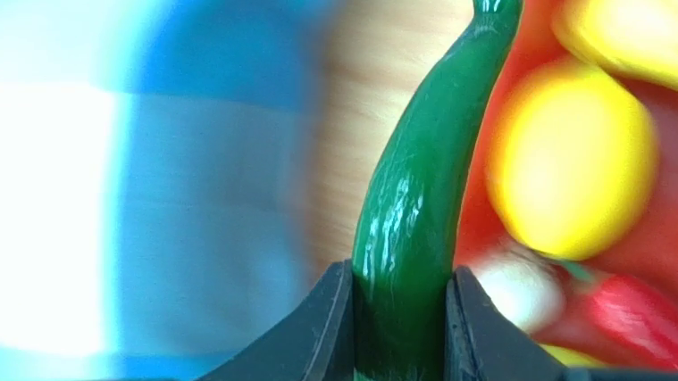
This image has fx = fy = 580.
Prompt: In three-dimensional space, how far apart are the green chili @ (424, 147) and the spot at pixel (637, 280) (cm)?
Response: 20.3 cm

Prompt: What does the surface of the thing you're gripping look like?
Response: It is smooth and glossy, with bright light reflections on it.

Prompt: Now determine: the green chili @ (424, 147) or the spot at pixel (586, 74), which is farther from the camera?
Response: The spot at pixel (586, 74)

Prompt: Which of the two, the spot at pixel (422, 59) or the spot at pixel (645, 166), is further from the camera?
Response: The spot at pixel (422, 59)

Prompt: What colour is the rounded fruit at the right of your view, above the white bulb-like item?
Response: Bright yellow

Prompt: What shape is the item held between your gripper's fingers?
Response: It is long and slightly curved, narrowing towards the top.

